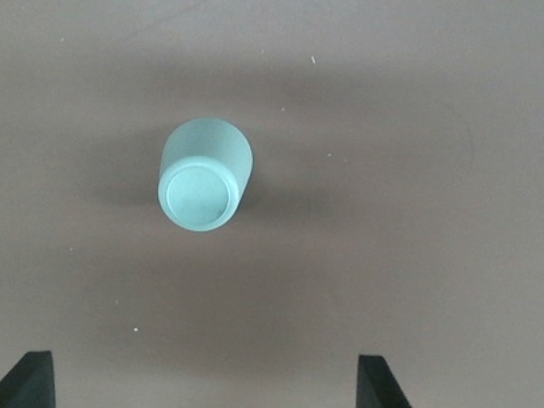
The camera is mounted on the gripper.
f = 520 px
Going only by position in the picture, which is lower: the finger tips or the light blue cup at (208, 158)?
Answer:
the finger tips
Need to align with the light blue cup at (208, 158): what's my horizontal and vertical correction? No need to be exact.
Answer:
left 0.01 metres, up 0.05 metres
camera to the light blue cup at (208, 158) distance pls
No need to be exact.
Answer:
0.35 metres
